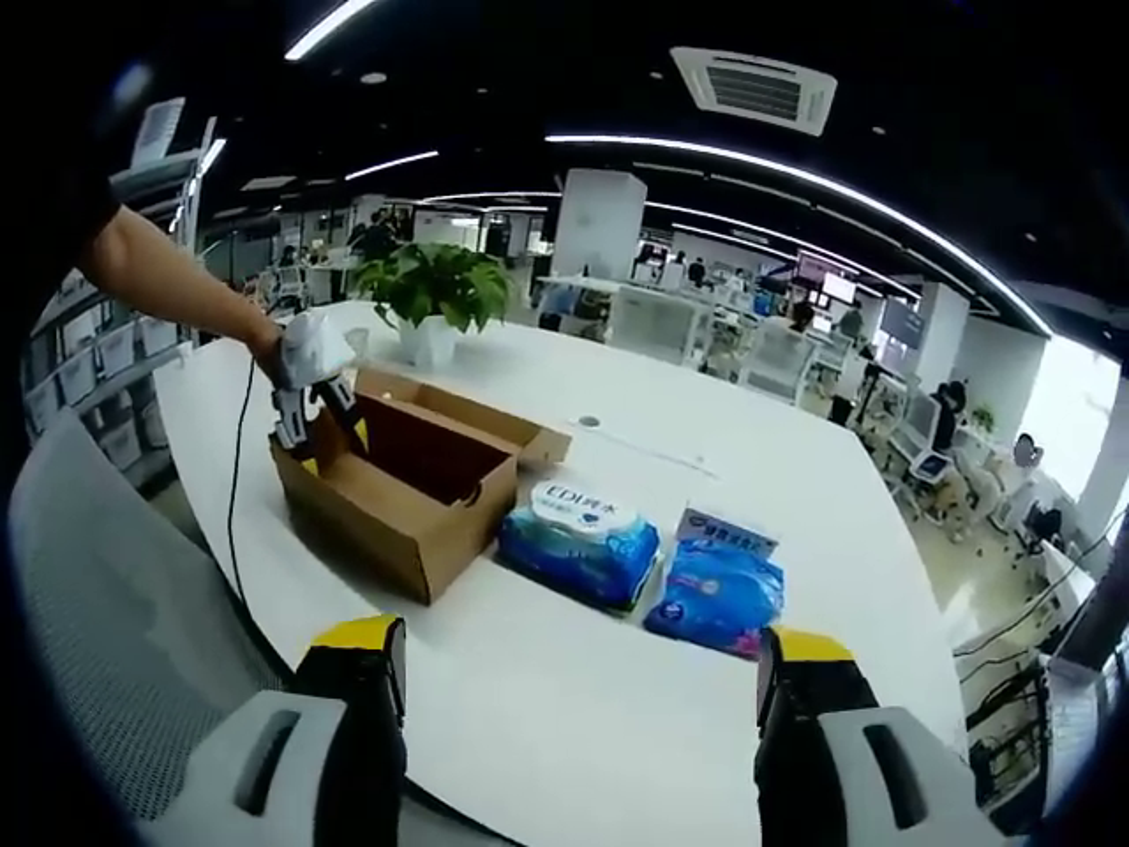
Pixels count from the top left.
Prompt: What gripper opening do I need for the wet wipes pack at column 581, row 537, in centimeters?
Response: 10.2 centimeters

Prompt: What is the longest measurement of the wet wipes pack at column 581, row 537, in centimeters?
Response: 14.7 centimeters

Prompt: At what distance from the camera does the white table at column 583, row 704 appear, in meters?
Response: 0.249 meters

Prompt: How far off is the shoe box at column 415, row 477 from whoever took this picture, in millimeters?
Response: 456 millimeters

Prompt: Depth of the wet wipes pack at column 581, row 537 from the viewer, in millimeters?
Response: 330 millimeters

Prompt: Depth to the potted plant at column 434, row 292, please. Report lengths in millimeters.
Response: 707 millimeters

